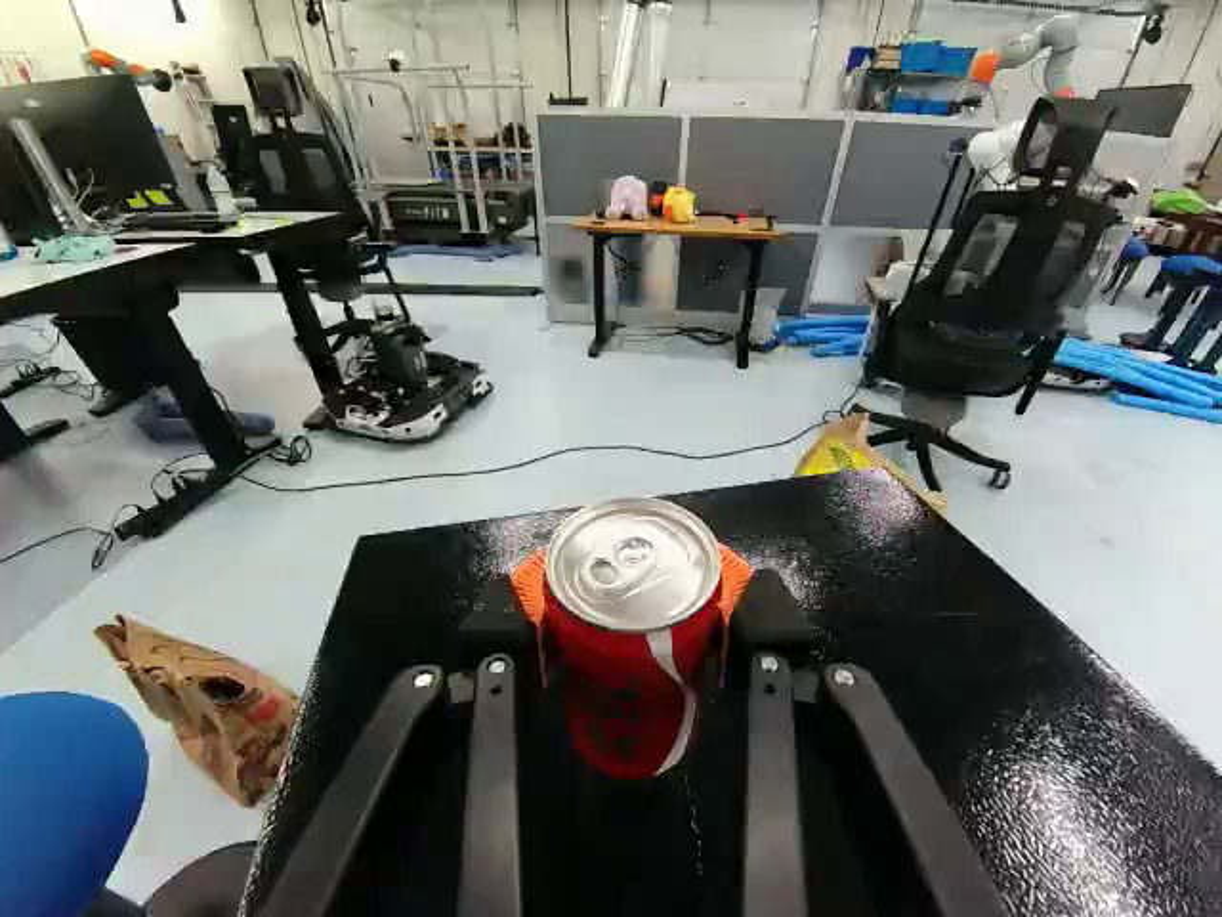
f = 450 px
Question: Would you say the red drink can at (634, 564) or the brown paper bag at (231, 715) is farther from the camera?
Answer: the brown paper bag

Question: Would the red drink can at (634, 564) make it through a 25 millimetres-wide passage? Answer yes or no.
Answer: no

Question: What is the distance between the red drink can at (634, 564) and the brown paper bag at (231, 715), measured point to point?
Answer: approx. 976 millimetres

